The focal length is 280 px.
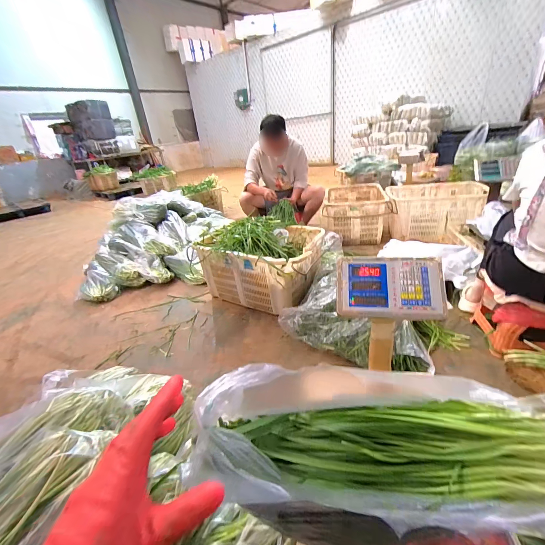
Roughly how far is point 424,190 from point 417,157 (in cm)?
58.2

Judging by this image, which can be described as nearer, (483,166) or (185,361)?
(185,361)

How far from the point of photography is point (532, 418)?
39.1cm

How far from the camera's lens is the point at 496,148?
86.39 inches

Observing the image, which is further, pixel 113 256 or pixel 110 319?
pixel 113 256

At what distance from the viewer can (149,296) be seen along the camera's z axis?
1.741 metres

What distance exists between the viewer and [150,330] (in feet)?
4.744

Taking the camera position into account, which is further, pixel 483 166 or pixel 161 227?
pixel 161 227

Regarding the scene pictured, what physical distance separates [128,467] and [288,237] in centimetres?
140.6

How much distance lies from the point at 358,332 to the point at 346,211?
1127 millimetres

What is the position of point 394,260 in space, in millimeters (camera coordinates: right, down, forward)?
(291, -29, 667)

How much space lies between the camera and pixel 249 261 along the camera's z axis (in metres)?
1.347

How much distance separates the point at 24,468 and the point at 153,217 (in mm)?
1875

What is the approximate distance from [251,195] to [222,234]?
0.643 metres

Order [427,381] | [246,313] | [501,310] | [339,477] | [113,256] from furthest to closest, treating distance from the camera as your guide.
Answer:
[113,256]
[246,313]
[501,310]
[427,381]
[339,477]

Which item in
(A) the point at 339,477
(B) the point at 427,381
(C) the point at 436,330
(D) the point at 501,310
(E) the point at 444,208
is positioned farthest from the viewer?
(E) the point at 444,208

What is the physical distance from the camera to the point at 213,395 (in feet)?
0.911

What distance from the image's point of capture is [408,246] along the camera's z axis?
5.025ft

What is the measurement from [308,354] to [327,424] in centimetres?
71.9

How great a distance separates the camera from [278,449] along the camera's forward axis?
417 millimetres

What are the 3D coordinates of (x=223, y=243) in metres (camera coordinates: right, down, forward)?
(-0.256, -0.153, 1.457)

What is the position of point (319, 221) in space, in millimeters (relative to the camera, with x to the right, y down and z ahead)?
(366, -398, 2178)

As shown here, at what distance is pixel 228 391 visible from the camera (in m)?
0.287
